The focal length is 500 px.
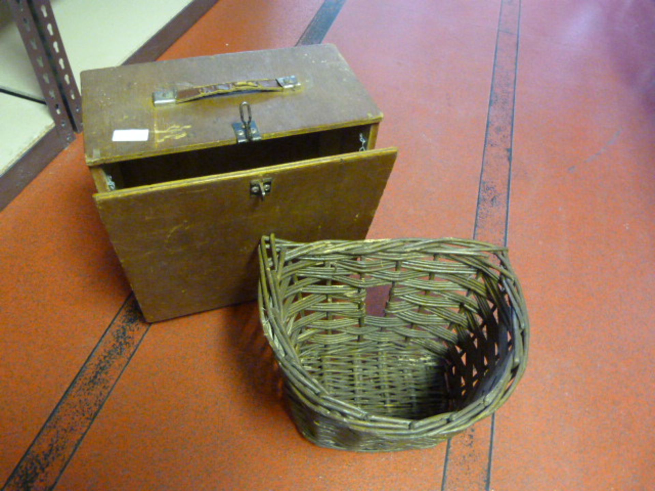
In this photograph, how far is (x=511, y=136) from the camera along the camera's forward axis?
1954mm

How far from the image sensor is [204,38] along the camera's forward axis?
215 centimetres

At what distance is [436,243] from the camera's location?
1.07 meters

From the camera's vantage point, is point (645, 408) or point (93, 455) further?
point (645, 408)

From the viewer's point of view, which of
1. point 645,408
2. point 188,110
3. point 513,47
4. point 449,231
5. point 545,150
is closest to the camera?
point 188,110

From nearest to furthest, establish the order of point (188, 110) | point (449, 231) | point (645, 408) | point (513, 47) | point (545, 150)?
point (188, 110)
point (645, 408)
point (449, 231)
point (545, 150)
point (513, 47)

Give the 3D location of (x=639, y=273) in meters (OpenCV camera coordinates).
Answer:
(0.97, 0.09, 1.57)

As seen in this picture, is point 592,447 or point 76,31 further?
point 76,31

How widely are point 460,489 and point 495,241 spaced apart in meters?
0.76

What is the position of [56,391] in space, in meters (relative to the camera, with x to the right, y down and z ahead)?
(-0.61, 0.33, 1.13)

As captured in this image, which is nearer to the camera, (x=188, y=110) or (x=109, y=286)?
(x=188, y=110)

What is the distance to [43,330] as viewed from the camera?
1.22 m

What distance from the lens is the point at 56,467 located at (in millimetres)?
1032

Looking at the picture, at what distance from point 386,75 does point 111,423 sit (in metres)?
1.68

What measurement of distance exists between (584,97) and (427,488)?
74.2 inches

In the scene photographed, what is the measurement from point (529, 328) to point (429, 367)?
0.32 metres

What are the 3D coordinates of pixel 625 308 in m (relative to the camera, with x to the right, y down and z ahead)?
(0.87, 0.18, 1.48)

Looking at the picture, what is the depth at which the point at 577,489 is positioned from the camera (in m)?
1.13

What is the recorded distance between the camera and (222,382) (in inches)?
46.7

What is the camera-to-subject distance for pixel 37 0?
4.46 ft

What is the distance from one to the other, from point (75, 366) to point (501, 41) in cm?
235

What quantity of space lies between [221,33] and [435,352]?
170 cm

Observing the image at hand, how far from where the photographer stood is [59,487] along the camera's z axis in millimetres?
1014
